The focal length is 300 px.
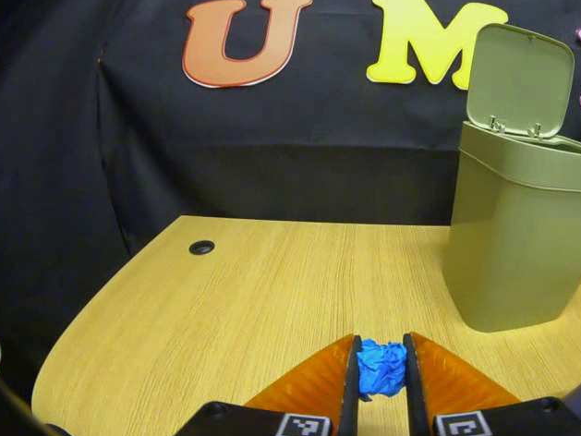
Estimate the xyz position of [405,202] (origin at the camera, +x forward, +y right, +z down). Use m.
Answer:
(0.539, 0.222, -0.034)

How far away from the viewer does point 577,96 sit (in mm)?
334

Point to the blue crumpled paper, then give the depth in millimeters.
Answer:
(381, 369), 105 millimeters

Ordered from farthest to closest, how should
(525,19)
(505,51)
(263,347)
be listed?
1. (525,19)
2. (263,347)
3. (505,51)

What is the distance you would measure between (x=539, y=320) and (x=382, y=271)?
0.655 ft

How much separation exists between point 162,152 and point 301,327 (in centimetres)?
52.3

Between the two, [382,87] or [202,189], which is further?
[202,189]

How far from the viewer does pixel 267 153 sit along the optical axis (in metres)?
0.551

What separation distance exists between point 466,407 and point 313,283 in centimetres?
27.8

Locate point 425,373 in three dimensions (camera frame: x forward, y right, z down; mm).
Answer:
(88, 45, 67)

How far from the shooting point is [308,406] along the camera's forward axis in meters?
0.076

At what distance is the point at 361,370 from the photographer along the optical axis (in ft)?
0.347

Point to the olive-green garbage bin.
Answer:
(531, 248)

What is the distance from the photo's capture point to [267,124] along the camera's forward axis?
0.529 m

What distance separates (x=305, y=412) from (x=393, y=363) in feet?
0.172

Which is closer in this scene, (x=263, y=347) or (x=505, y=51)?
(x=505, y=51)

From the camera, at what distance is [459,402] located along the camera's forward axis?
0.064 m

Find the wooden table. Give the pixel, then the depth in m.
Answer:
[240,303], 0.311 m

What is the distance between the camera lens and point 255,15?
45.5 centimetres

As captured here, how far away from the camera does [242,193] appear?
1.937 ft
